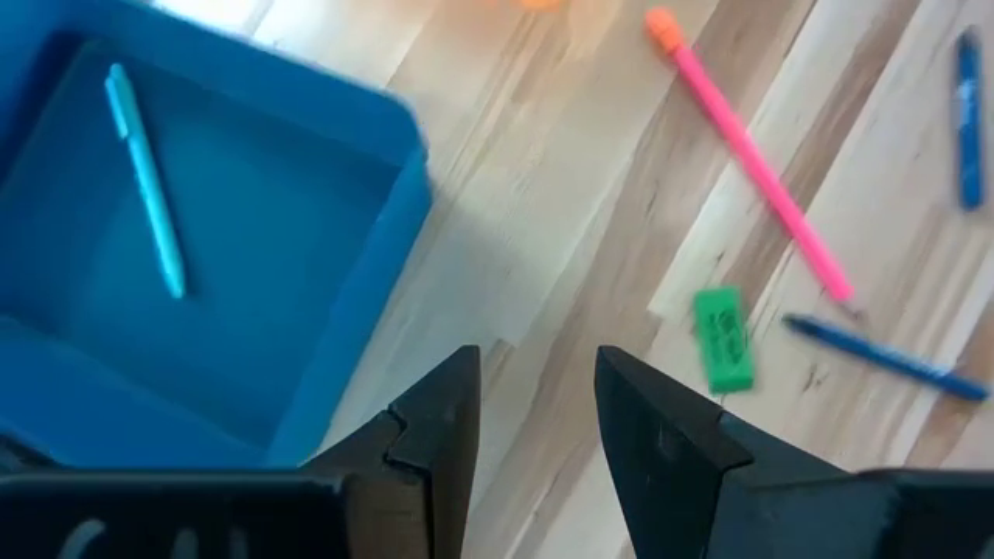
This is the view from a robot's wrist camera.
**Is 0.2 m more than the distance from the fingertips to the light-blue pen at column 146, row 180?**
no

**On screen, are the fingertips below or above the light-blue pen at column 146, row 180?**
below

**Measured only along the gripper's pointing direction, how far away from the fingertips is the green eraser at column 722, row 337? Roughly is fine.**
12 cm

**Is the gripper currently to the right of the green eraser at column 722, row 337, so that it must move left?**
no

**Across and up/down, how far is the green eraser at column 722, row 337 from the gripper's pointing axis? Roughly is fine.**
right 9 cm, down 5 cm

